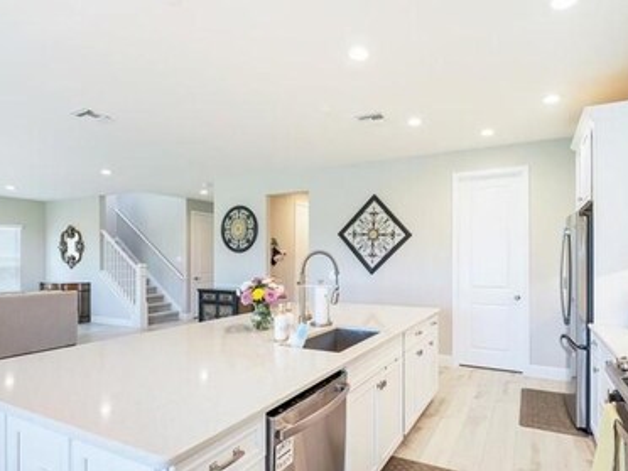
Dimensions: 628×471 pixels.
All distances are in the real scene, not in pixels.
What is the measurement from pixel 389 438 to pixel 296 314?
44.6 inches

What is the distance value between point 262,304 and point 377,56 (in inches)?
67.6

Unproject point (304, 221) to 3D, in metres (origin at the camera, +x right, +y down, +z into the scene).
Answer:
(-0.11, -0.20, 7.23)

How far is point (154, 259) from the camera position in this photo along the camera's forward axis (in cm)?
907

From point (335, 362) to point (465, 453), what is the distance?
5.02 ft

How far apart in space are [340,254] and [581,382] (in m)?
3.27

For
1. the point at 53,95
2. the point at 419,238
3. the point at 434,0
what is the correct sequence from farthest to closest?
the point at 419,238, the point at 53,95, the point at 434,0

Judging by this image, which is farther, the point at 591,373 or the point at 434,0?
the point at 591,373

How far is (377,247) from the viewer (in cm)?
513

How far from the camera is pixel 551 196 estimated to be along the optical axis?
4105mm

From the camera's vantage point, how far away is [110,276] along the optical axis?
8.25 metres

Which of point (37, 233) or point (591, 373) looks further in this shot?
point (37, 233)

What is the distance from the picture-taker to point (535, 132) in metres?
3.94

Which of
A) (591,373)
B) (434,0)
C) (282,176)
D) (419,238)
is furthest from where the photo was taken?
(282,176)

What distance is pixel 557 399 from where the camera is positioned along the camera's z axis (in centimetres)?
335

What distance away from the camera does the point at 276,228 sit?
6567 millimetres

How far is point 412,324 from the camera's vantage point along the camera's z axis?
2.64m

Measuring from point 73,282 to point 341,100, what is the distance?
25.1 feet

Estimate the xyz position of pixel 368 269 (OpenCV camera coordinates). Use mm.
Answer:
(754, 465, 5200)

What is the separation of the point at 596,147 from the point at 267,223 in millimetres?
4417

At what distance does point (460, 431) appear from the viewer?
2822 mm

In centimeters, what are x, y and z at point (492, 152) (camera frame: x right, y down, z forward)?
(205, -92, 448)

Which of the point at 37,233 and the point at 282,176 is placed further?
the point at 37,233
